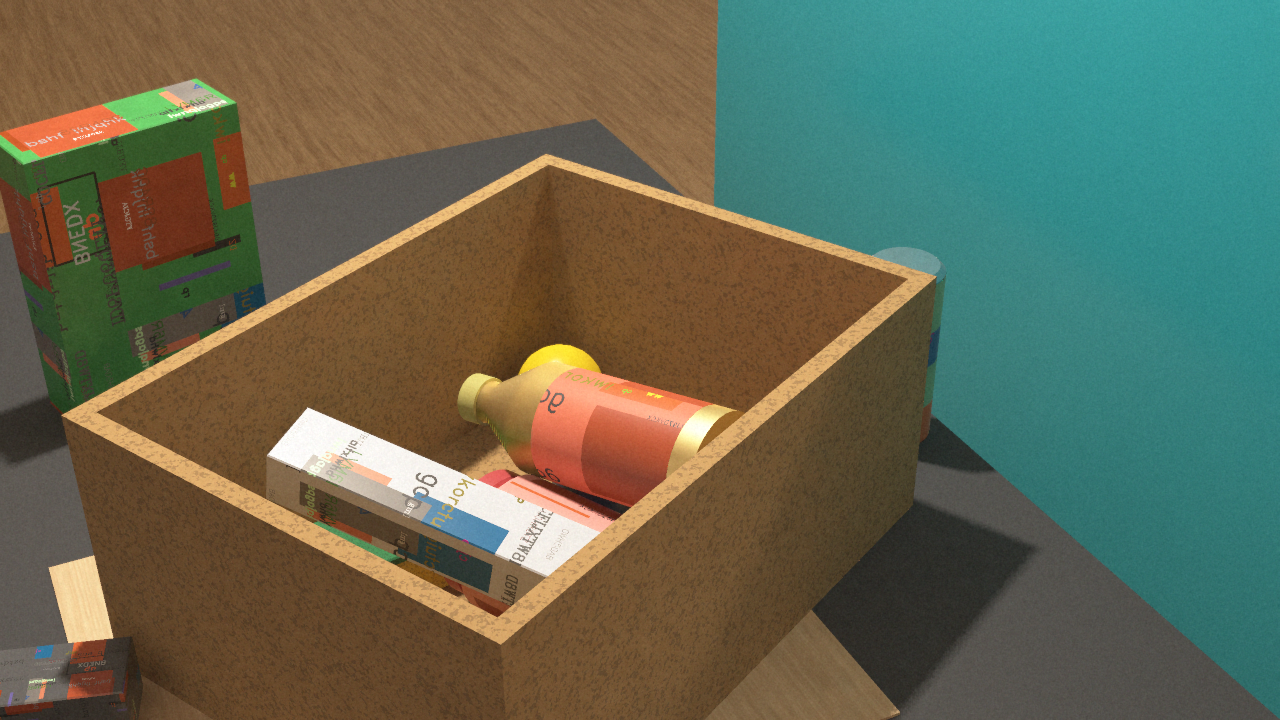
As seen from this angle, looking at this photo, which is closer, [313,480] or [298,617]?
[298,617]

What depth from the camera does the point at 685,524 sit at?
79.2 centimetres

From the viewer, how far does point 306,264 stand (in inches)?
52.63

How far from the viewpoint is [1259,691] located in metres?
1.108

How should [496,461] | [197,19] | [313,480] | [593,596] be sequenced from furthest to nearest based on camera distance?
[197,19] → [496,461] → [313,480] → [593,596]

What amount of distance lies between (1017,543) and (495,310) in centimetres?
37.8

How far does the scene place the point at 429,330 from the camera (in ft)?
3.432

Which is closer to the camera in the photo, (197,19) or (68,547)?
(68,547)

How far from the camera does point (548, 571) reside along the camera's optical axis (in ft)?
2.705

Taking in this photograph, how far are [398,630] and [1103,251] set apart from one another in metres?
0.641

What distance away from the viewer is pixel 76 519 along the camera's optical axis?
1043 millimetres

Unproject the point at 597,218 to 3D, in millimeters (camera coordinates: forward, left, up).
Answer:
(1091, 29, 96)

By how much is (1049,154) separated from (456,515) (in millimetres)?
571

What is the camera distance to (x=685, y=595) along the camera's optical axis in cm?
81.7

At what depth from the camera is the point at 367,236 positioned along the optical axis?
1379mm

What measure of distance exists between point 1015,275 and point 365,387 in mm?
531

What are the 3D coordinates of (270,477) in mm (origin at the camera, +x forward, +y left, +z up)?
(861, 198, -63)
